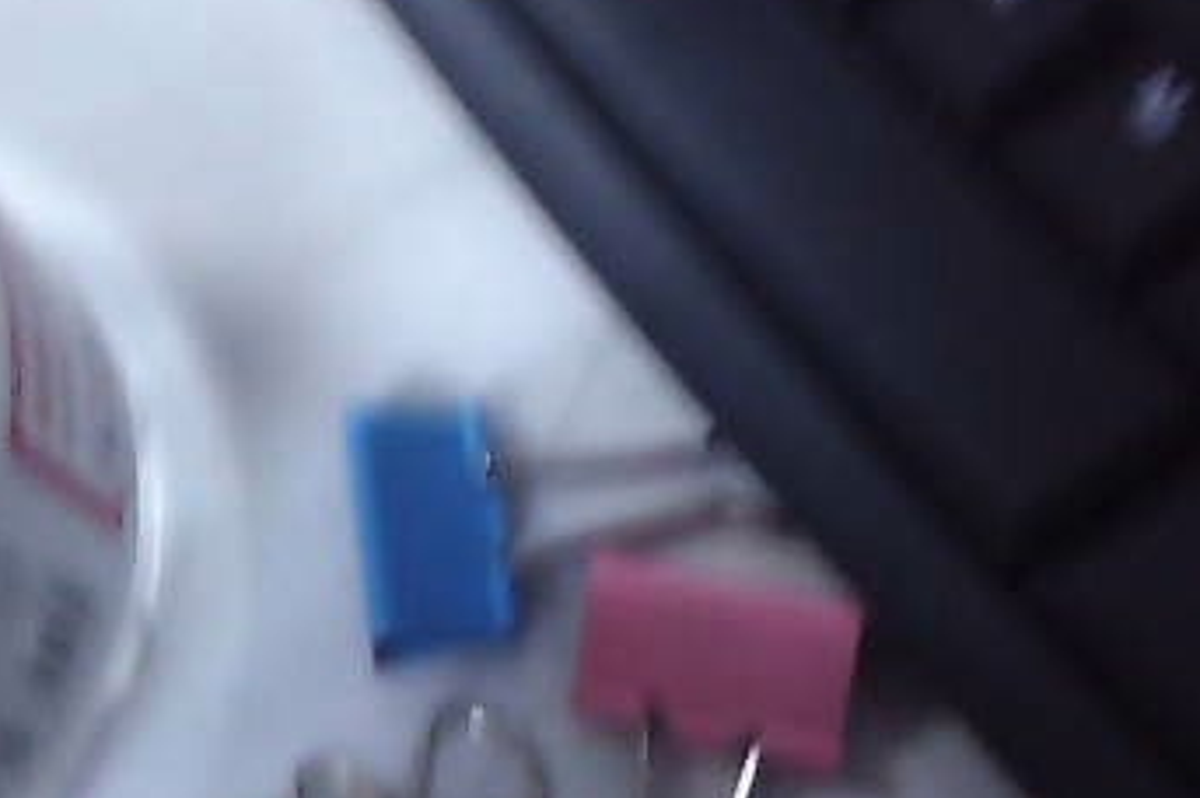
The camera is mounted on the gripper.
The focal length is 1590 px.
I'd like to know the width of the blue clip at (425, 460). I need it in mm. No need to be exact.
15
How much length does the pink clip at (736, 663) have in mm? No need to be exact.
25
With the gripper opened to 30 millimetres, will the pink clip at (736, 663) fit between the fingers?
yes
